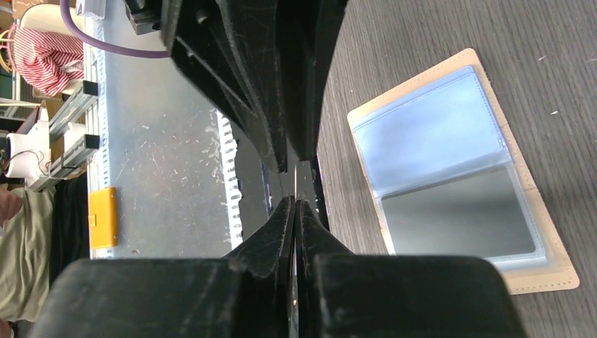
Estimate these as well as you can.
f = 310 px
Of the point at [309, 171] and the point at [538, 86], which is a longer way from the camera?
The point at [309, 171].

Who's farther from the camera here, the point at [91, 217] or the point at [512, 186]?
The point at [91, 217].

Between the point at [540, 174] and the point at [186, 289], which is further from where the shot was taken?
The point at [540, 174].

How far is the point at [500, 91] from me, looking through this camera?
About 19.7 cm.

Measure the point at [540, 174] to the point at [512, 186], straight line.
About 1.7 cm.

